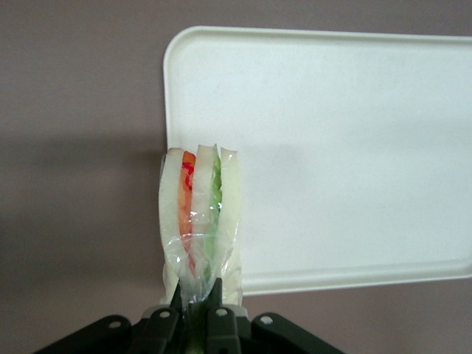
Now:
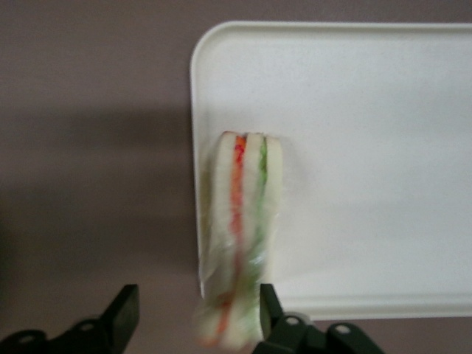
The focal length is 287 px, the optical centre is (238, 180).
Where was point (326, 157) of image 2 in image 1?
[282, 144]
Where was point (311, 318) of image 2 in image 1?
[277, 292]
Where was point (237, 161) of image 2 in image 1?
moved
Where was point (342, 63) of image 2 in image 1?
[292, 63]
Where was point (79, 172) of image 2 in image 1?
[60, 160]
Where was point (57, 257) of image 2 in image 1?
[36, 242]
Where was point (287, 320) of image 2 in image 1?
on the gripper
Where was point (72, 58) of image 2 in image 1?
[55, 55]
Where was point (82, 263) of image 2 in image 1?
[61, 248]
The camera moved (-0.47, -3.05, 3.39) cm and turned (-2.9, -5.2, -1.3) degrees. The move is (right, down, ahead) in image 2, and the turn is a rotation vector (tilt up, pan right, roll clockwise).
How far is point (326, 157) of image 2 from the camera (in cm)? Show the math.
Same point in image 1: (282, 144)
Lens distortion: small
Without the rotation = (282, 144) rotated by (2.9, 5.2, 1.3) degrees = (311, 130)
Shift in y = 130 - 157 = -27 px
Pixels from centre = 130 - 180 = -50 px
Depth = (focal length × move down - pixels from centre × move ahead) / shift = (287 × (-3.05) - (-50) × 3.39) / (-27) = (-875.35 - (-169.5)) / (-27) = -705.85 / (-27) = 26.1 cm
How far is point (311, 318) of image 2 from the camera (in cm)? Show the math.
Same point in image 1: (277, 292)
Lens distortion: small
Without the rotation = (277, 292) rotated by (2.9, 5.2, 1.3) degrees = (301, 278)
Shift in y = 278 - 318 = -40 px
Pixels from centre = 278 - 180 = 98 px
Depth = (focal length × move down - pixels from centre × move ahead) / shift = (287 × (-3.05) - 98 × 3.39) / (-40) = (-875.35 - 332.22) / (-40) = -1207.57 / (-40) = 30.2 cm
